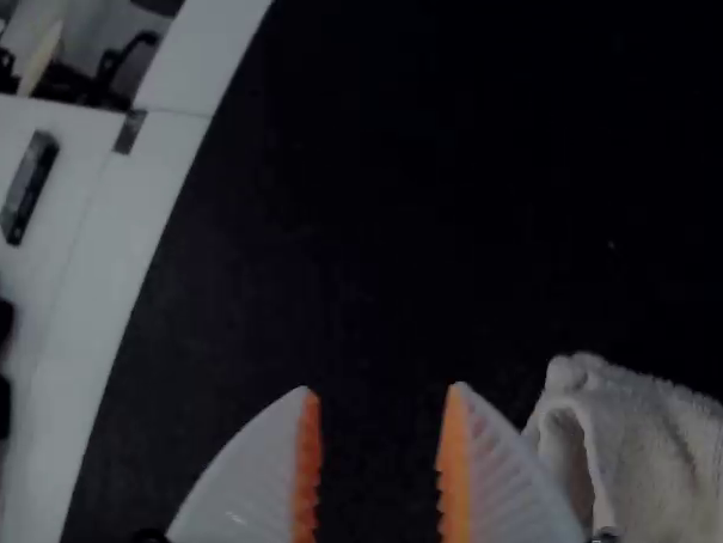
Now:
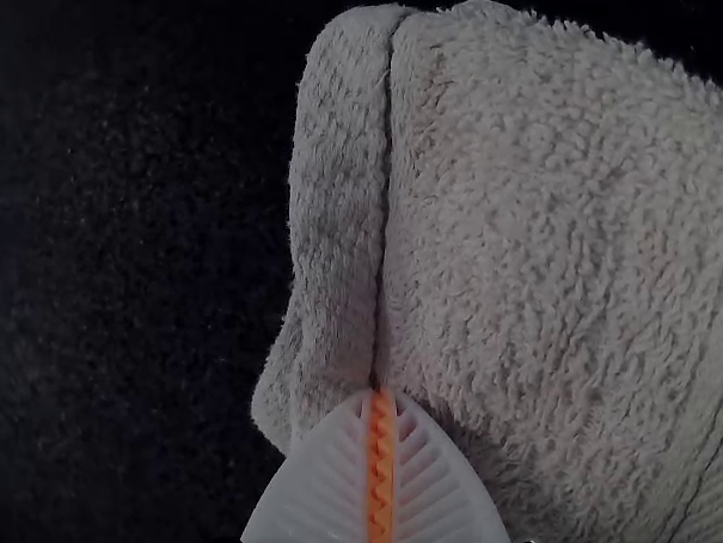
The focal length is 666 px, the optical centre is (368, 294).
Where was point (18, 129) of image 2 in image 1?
[247, 319]
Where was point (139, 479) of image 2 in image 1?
out of view
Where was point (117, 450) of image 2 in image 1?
[342, 531]
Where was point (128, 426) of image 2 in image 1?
[353, 516]
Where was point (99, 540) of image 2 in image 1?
out of view
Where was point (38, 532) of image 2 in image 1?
out of view
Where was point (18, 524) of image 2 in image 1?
out of view
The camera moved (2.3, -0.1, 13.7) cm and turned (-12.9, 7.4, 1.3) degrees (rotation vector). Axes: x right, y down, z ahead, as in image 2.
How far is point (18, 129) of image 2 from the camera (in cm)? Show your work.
In image 1: (247, 319)
Lens distortion: too large to triangulate
Depth ≈ 22.2 cm
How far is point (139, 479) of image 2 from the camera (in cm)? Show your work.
In image 1: out of view, so can't triangulate
Depth ≈ 16.8 cm
